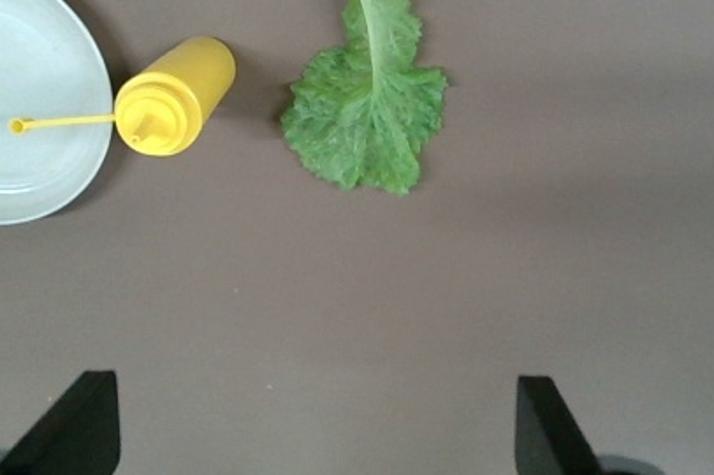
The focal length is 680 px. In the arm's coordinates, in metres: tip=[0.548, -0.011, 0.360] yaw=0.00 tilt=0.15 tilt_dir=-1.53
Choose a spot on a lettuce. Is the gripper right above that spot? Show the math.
Lettuce: at (368, 94)
Spot straight below the gripper: (345, 101)
Gap right in the image ~ 0.017 m
Gap up in the image ~ 0.005 m
Image right, in the arm's axes = (cos(yaw), sin(yaw)) = (cos(0.00), sin(0.00)) = (1.000, 0.000)
Image up, in the arm's axes = (-sin(yaw), cos(yaw)) = (0.000, 1.000)
Move = gap right * image right + gap up * image up = 0.017 * (1.000, 0.000) + 0.005 * (0.000, 1.000) = (0.017, 0.005) m
Goal = tip + move = (0.548, -0.011) + (0.017, 0.005) = (0.565, -0.006) m
Length of the move = sqrt(0.017**2 + 0.005**2) = 0.018 m
Lined up (within 0.02 m)? 0.018 < 0.02, so yes
